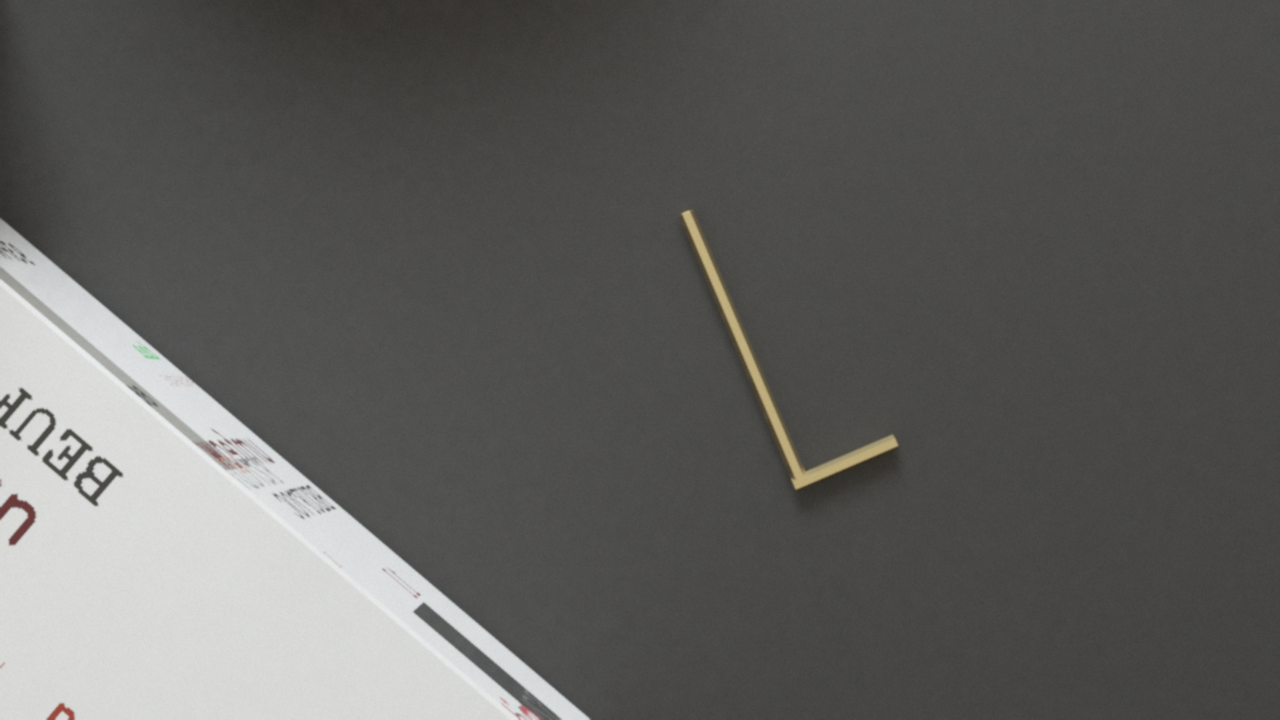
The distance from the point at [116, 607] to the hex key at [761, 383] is 15.2 cm.
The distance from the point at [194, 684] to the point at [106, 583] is 2.5 cm.
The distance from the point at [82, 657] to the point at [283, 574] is 4.1 cm.
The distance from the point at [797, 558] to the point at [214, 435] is 13.3 cm.
